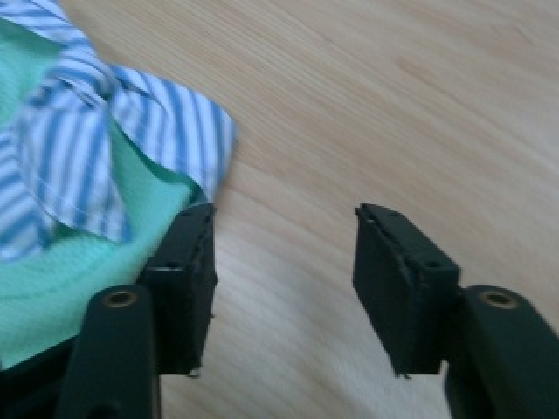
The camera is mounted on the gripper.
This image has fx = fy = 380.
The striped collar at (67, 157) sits 124mm from the camera.
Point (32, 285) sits 125mm from the camera.
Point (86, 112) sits 133mm from the camera.
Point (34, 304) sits 122mm from the camera.
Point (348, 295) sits 137mm from the camera.
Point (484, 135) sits 174mm from the camera.
